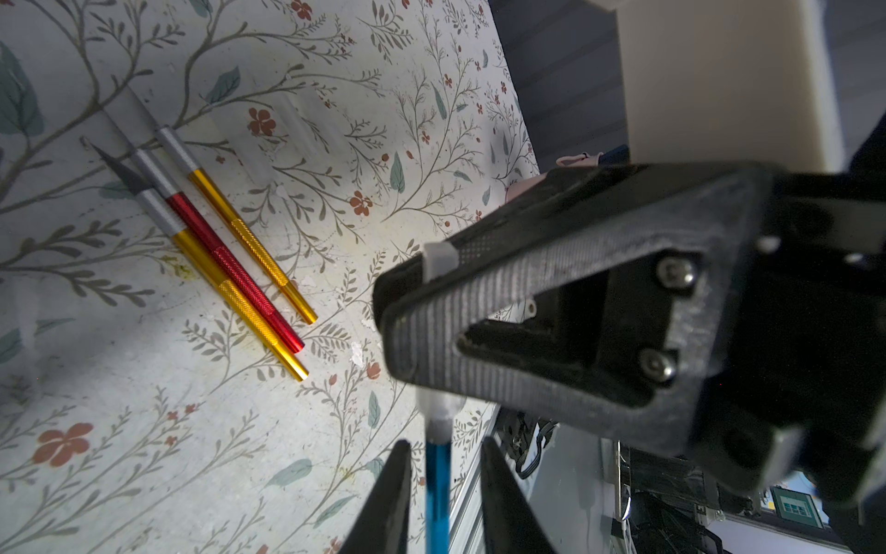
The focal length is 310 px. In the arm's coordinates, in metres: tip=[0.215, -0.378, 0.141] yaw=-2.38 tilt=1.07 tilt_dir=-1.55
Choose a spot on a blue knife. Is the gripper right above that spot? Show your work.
Blue knife: at (439, 480)
Spot straight below the gripper: (273, 410)
Gap right in the image ≈ -0.013 m, after correcting for the viewing angle (in raw pixels, the point is right of the landing spot)
Gap up in the image ≈ -0.002 m
Image right, in the arm's axes = (cos(yaw), sin(yaw)) = (cos(-2.38), sin(-2.38)) = (-0.724, -0.690)
Image up, in the arm's axes = (-sin(yaw), cos(yaw)) = (0.690, -0.724)
Move = gap right × image right + gap up × image up = -0.013 × (-0.724, -0.690) + (-0.002) × (0.690, -0.724) = (0.008, 0.010) m
Target = tip + move = (0.215, -0.378) + (0.008, 0.010) = (0.223, -0.368) m
Length of the move = √(0.008² + 0.010²) = 0.013 m
Lined up (within 0.02 m)? 0.013 < 0.02, so yes
